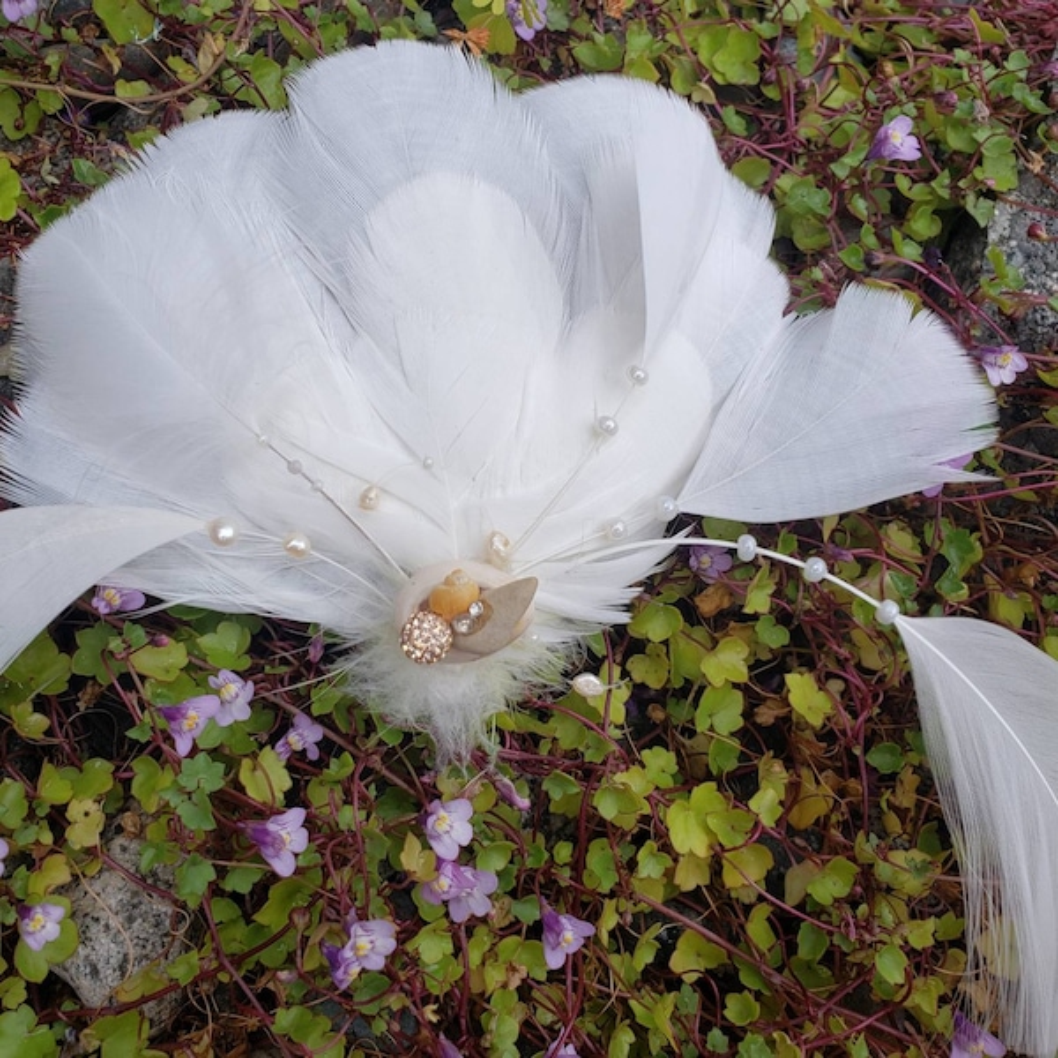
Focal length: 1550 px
Give your best guess for how wide the purple flower at pixel (360,949) is. Measure in cm. Number only.
Answer: 1.3
Any idea how wide the tiny lavender flower at pixel (561,937) is (cm)? Number only.
Answer: 1.3
Report the depth value at the purple flower at pixel (360,949). Measure in cm. Number only.
Answer: 35.1
What length does the purple flower at pixel (360,949) have (cm)? Number only.
Answer: 1.8
depth of the tiny lavender flower at pixel (561,937)
Measure in cm. Number only.
Answer: 36.6
Please give distance of the gray rock at pixel (122,931) from the purple flower at pixel (360,949). Measure in cm. Number only.
Answer: 5.8
